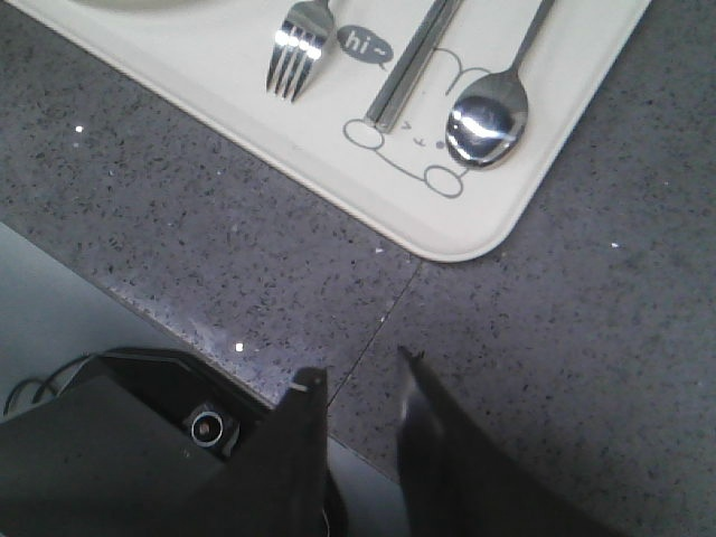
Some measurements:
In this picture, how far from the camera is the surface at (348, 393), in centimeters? The surface at (348, 393) sits 24.7 centimeters from the camera.
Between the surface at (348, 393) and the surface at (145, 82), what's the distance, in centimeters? From the surface at (348, 393) to the surface at (145, 82) it is 18.5 centimeters.
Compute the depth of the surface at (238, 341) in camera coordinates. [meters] The range from the camera to the surface at (238, 341) is 0.253 meters.
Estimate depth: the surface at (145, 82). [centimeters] In this image, the depth of the surface at (145, 82) is roughly 28.2 centimeters.
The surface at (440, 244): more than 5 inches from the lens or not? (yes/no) yes
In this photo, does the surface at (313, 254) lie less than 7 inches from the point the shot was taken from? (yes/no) no
